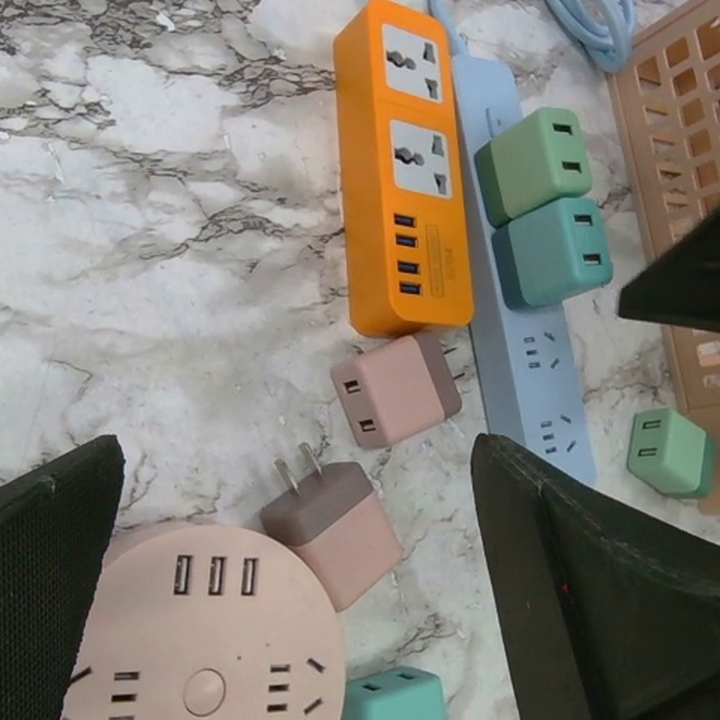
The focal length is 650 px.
Does the teal plug adapter located at <554, 263> lie on the left-hand or right-hand side of the gripper?

Right, no doubt.

What about the orange power strip located at <404, 188>, within 8 cm of the jaw tips? Reply YES or NO.

NO

Am I to the right of the blue power strip located at <531, 390>, meaning I should slide left? Reply YES or NO.

NO

what's the forward distance to the teal cube plug located at <674, 446> from the fingertips along the approach axis
(Unit: cm)

Still 12.1 cm.

Along the gripper's forward direction, how far do the fingertips have left to the blue power strip located at <531, 390> in cm?

11.3 cm or so.

For this image, determine the depth of the teal plug adapter located at <554, 263>. (Unit: cm)

Roughly 29.3 cm.

how far left or right do the fingers have to go to be in line with the teal cube plug located at <674, 446>
(Unit: cm)

About 20.8 cm to the right.

